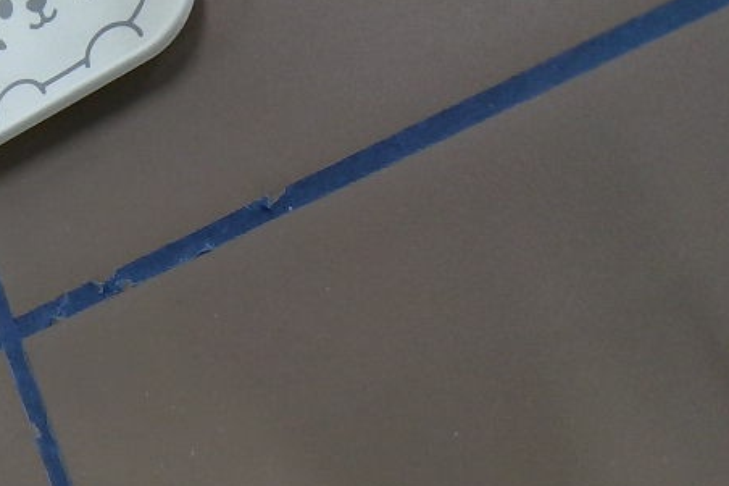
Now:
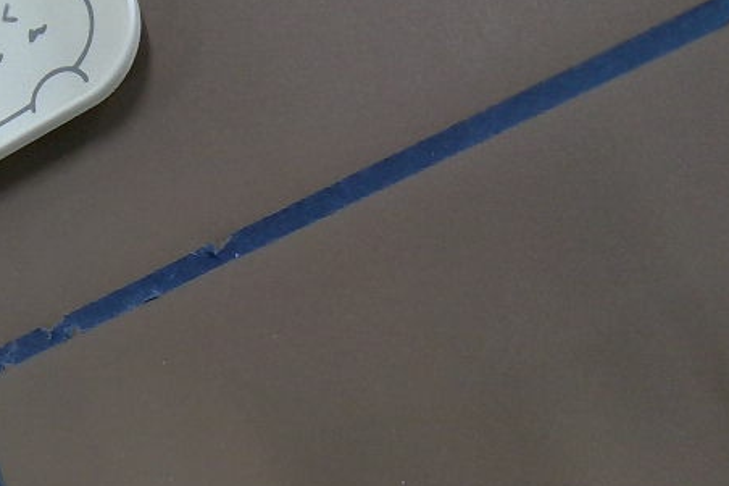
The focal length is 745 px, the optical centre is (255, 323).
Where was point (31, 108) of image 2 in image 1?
[85, 63]
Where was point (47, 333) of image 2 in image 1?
[99, 286]
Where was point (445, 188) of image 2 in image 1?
[503, 139]
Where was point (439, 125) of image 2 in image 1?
[497, 76]
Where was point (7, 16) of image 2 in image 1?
out of view
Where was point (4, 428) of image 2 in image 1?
[54, 380]
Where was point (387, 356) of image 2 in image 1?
[442, 307]
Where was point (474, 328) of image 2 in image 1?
[531, 280]
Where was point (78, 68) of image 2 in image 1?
[132, 22]
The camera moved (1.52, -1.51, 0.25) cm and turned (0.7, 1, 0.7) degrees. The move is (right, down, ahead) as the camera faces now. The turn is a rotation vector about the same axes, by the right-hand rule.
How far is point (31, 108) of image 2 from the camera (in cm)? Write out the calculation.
Match in image 1: (85, 63)
Lens distortion: small
With the camera's turn undone = (85, 63) rotated by (-0.7, -1, -0.7) degrees = (69, 74)
Shift in x = 69 - 31 = 38 px
Pixels from centre = 69 - 255 = -186 px
Depth = (focal length × move right - pixels from centre × move ahead) / shift = (745 × 1.52 - (-186) × 0.25) / 38 = (1132.4 - (-46.5)) / 38 = 1178.9 / 38 = 31.0 cm
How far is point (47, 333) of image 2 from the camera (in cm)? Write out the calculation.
Match in image 1: (99, 286)
Lens distortion: small
With the camera's turn undone = (99, 286) rotated by (-0.7, -1, -0.7) degrees = (85, 297)
Shift in x = 85 - 47 = 38 px
Pixels from centre = 85 - 255 = -170 px
Depth = (focal length × move right - pixels from centre × move ahead) / shift = (745 × 1.52 - (-170) × 0.25) / 38 = (1132.4 - (-42.5)) / 38 = 1174.9 / 38 = 30.9 cm
